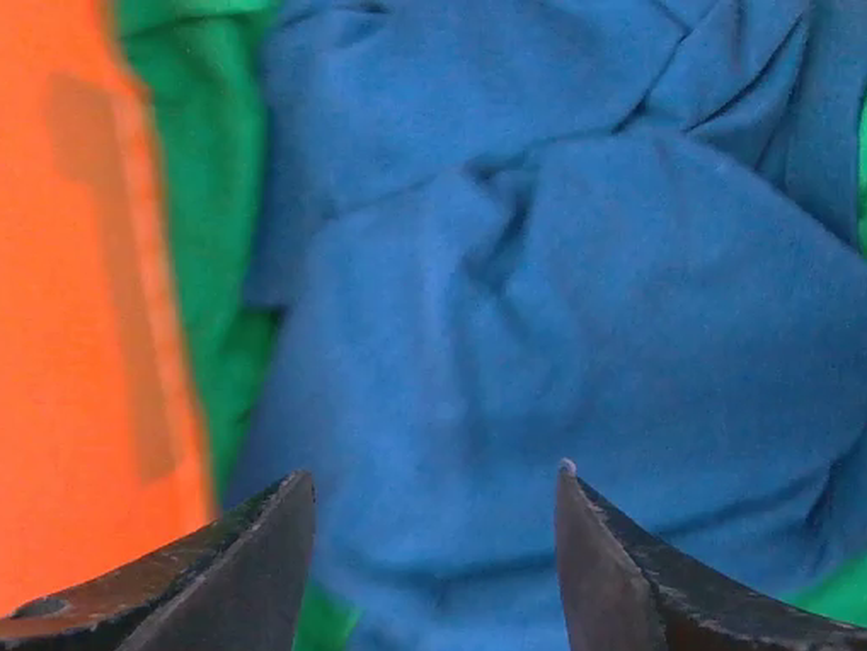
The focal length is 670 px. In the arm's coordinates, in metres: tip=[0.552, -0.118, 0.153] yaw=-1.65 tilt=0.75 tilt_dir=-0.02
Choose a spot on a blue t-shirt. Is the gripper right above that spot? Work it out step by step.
Blue t-shirt: pixel (578, 290)
Going straight down, the gripper lands at: (451, 440)
Gap right in the image ≈ 0.038 m
Gap up in the image ≈ 0.046 m
Image right, in the arm's axes = (cos(yaw), sin(yaw)) = (cos(-1.65), sin(-1.65)) = (-0.079, -0.997)
Image up, in the arm's axes = (-sin(yaw), cos(yaw)) = (0.997, -0.079)
Move = gap right · image right + gap up · image up = 0.038 · (-0.079, -0.997) + 0.046 · (0.997, -0.079) = (0.043, -0.042) m
New position = tip + move = (0.552, -0.118) + (0.043, -0.042) = (0.595, -0.160) m
Length of the move = √(0.043² + (-0.042)²) = 0.060 m
Lined up (within 0.02 m)? 0.060 ≥ 0.02, so no
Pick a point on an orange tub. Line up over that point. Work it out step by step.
Orange tub: pixel (14, 341)
Going straight down, the gripper lands at: (451, 440)
Gap right in the image ≈ -0.098 m
Gap up in the image ≈ 0.032 m
Image right, in the arm's axes = (cos(yaw), sin(yaw)) = (cos(-1.65), sin(-1.65)) = (-0.079, -0.997)
Image up, in the arm's axes = (-sin(yaw), cos(yaw)) = (0.997, -0.079)
Move = gap right · image right + gap up · image up = -0.098 · (-0.079, -0.997) + 0.032 · (0.997, -0.079) = (0.040, 0.095) m
New position = tip + move = (0.552, -0.118) + (0.040, 0.095) = (0.592, -0.023) m
Length of the move = √(0.040² + 0.095²) = 0.103 m
Lined up to begin with (within 0.02 m)? 0.103 ≥ 0.02, so no
